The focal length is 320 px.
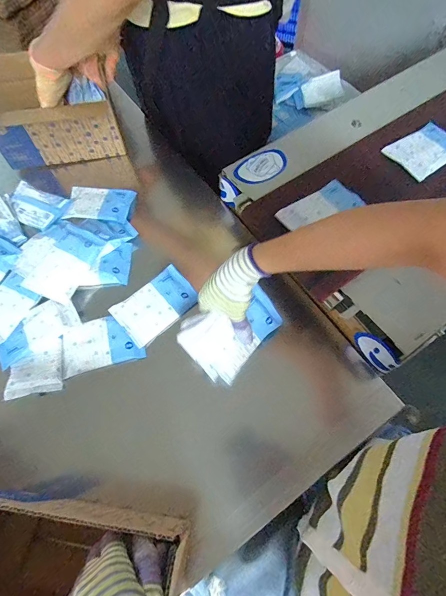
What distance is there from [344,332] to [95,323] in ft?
1.328

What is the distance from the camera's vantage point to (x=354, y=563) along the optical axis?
0.303 metres

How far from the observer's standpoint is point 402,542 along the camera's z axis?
255mm

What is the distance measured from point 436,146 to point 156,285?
0.546 meters

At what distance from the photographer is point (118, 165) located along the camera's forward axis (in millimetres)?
726

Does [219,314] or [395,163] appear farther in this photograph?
[395,163]

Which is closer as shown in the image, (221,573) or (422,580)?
(422,580)

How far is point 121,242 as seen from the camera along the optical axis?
58.9 cm

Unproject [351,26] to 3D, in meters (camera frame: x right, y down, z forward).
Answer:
(0.490, -1.035, 1.238)

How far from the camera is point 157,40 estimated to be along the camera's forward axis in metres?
0.550

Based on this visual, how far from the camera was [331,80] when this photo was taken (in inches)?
36.37

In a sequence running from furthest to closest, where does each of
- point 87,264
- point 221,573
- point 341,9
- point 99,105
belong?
point 341,9 > point 99,105 > point 87,264 > point 221,573

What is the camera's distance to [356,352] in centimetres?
52.6

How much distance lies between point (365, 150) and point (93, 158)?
0.549m

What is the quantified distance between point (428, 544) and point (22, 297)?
59.8cm

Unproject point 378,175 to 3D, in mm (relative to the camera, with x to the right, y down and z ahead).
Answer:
(287, -226, 597)

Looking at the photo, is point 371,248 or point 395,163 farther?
point 395,163

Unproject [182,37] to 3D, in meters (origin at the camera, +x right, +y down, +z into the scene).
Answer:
(-0.067, -0.426, 0.532)

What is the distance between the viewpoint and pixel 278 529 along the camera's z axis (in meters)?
0.477

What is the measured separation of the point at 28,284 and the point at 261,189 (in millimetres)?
427

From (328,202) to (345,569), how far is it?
18.25 inches

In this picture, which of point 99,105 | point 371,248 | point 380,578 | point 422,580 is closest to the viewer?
point 422,580

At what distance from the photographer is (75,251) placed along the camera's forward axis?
54.8 cm
